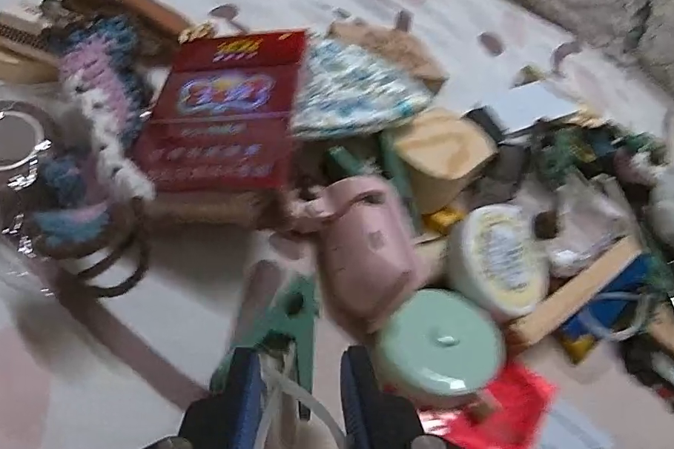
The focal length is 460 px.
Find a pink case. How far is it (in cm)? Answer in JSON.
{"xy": [373, 267], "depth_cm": 15.4}
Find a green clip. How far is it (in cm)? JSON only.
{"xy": [286, 324], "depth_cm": 13.9}
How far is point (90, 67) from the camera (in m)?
0.130
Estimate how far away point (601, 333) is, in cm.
18.0
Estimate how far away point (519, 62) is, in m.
0.350
